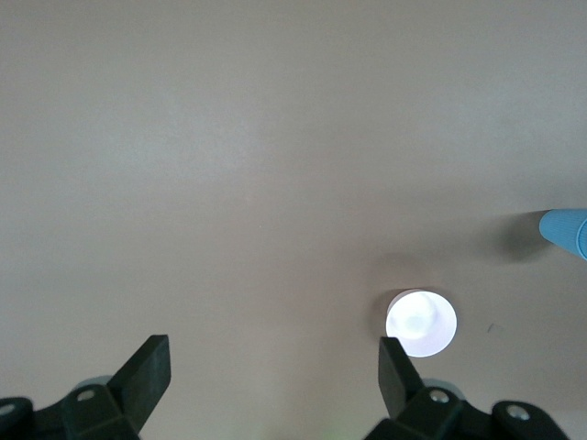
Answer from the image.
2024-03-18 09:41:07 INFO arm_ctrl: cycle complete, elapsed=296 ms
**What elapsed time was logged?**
The logged elapsed time was 296 ms.

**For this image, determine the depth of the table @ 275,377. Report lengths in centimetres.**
66.5

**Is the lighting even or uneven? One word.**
Uneven

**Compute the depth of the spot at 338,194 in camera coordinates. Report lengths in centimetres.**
60.8

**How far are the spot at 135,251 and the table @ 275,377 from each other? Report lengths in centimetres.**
34.7

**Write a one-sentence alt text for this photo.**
A white cup and a partly visible blue cup sit on a plain pale surface beyond two black gripper fingers.

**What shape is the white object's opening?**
Round, almost a circle

